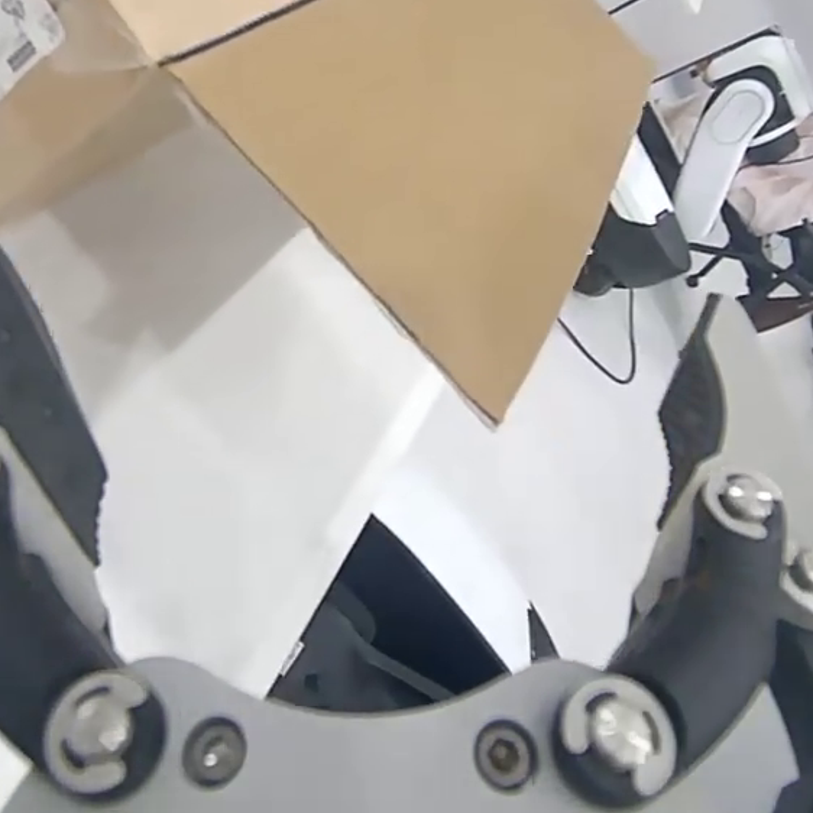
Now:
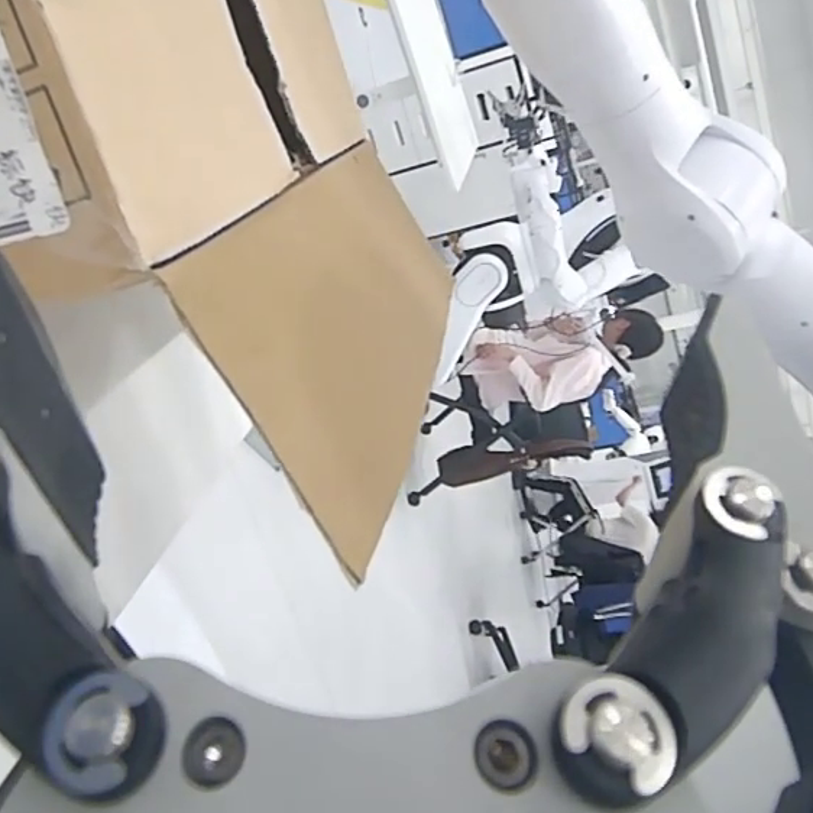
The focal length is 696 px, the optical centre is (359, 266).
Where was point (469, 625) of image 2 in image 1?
hidden
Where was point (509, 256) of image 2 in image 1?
[773, 78]
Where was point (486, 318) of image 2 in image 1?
[751, 155]
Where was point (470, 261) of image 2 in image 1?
[725, 91]
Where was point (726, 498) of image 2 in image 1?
on the gripper
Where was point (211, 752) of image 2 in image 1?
on the gripper
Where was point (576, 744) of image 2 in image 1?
on the gripper
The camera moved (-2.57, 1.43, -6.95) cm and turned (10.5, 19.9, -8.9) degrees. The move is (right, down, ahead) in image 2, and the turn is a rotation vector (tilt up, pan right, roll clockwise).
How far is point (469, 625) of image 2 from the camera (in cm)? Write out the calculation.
Match in image 1: hidden, so can't triangulate
Estimated depth ~ 314.1 cm
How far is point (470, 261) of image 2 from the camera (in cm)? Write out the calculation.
Match in image 1: (725, 91)
Lens distortion: small
With the camera's turn undone = (725, 91) rotated by (-10.5, -19.9, 8.9) degrees = (461, 268)
Disparity in x = 461 - 470 = -9 px, too small to triangulate
Estimated depth ~ 216.2 cm
